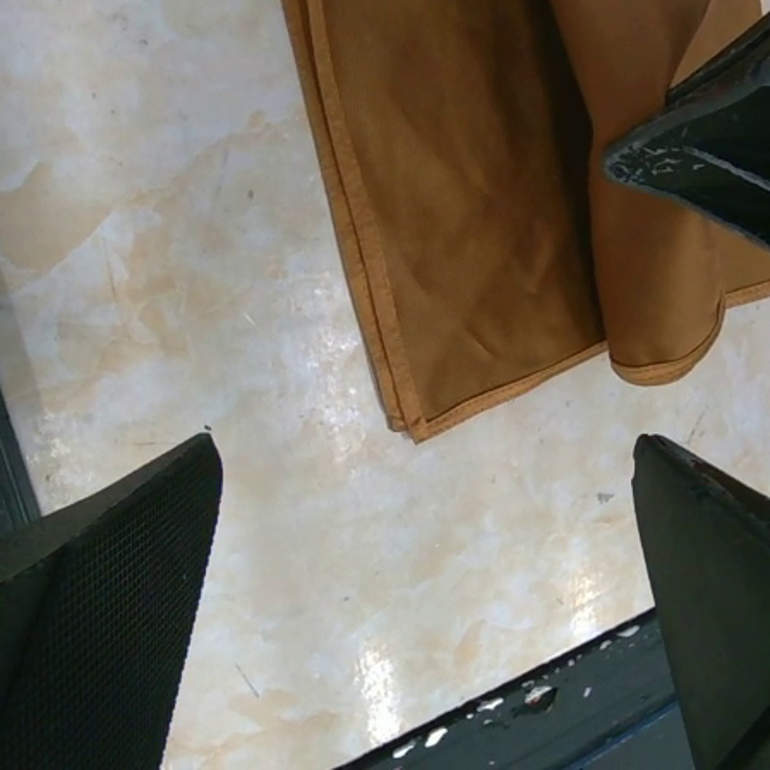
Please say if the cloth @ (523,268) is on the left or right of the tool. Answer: right
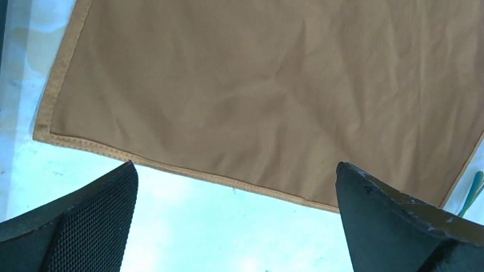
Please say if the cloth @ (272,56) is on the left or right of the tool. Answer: right
